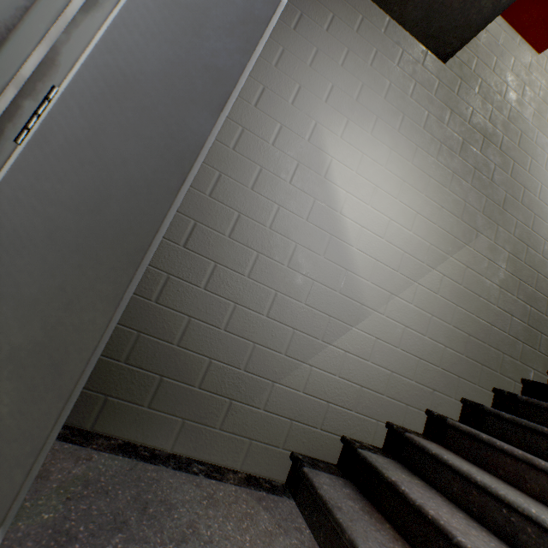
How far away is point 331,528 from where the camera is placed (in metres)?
1.18

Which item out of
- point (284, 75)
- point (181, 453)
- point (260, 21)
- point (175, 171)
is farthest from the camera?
point (284, 75)

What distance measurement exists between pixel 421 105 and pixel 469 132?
0.53m

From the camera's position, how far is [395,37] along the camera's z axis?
2.15m

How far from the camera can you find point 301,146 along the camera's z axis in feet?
5.94

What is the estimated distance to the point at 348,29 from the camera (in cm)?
201

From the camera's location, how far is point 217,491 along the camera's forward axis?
1.28 meters

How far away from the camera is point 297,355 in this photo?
1.69 meters

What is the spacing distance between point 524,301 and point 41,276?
324 centimetres

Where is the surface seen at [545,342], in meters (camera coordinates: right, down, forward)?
(2.40, 0.60, 2.43)

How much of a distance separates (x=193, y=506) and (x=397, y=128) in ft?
8.52

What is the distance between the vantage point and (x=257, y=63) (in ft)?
5.76

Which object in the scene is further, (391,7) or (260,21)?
(391,7)

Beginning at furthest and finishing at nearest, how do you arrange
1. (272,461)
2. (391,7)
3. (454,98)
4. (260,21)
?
(454,98) > (391,7) > (272,461) > (260,21)

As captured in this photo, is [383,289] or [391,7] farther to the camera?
[391,7]

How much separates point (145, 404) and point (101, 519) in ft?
1.77

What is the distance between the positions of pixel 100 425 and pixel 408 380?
6.22ft

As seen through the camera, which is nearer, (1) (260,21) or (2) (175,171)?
(2) (175,171)

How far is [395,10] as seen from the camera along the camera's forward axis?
6.88 feet

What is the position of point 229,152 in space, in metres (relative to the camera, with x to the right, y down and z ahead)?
(-0.27, -0.73, 1.65)

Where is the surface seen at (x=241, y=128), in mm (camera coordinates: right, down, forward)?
(-198, -900, 1689)

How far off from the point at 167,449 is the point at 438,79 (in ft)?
10.8

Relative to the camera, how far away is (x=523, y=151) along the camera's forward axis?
8.33 ft
